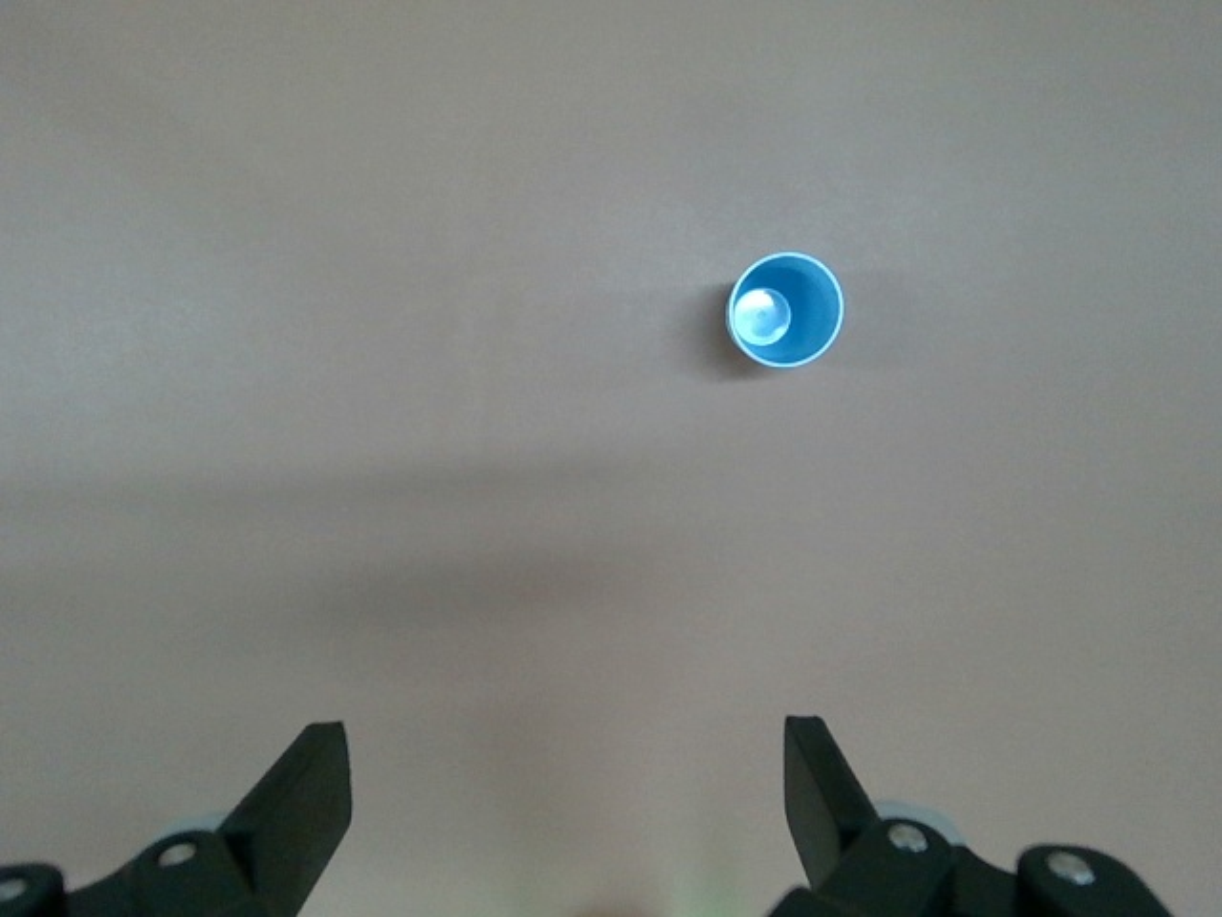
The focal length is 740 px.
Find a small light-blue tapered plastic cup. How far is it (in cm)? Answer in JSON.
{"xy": [787, 300], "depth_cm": 58.5}
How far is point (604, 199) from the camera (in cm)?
60.8
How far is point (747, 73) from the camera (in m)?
0.589
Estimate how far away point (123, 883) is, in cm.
10.2
